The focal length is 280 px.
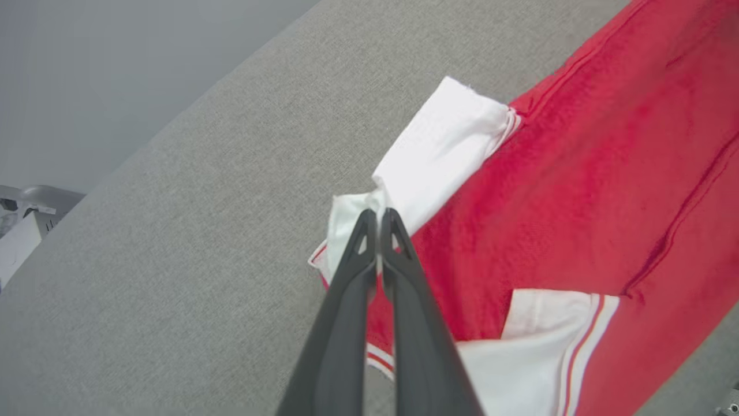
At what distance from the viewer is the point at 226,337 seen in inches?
8.44

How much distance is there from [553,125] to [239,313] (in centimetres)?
28.6

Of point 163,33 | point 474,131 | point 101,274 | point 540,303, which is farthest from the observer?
point 163,33

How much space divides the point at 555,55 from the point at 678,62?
95 mm

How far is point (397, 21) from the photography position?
0.27 m

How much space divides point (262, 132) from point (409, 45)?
6.26 inches

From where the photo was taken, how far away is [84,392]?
8.82 inches

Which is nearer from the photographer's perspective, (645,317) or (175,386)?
(645,317)

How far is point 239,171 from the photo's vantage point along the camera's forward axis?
0.827 ft

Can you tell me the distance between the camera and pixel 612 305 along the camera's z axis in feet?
0.59

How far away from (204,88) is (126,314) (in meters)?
0.41

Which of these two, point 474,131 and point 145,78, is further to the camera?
point 145,78

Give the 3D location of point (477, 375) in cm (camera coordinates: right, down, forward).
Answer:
(6.6, 11.0, 17.0)

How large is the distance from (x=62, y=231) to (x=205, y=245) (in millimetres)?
190

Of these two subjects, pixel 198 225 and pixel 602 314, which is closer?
pixel 602 314

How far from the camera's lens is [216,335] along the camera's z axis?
0.708 ft

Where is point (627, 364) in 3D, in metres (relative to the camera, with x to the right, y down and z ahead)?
(0.170, 0.110, 0.176)

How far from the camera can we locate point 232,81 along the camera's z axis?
11.56 inches

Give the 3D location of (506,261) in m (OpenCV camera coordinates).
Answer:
(0.097, 0.045, 0.199)

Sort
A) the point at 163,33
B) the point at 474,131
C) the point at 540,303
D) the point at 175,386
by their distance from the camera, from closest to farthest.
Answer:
1. the point at 474,131
2. the point at 540,303
3. the point at 175,386
4. the point at 163,33

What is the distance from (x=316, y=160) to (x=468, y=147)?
132 millimetres

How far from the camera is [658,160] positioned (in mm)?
204

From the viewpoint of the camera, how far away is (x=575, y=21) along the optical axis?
0.802 feet
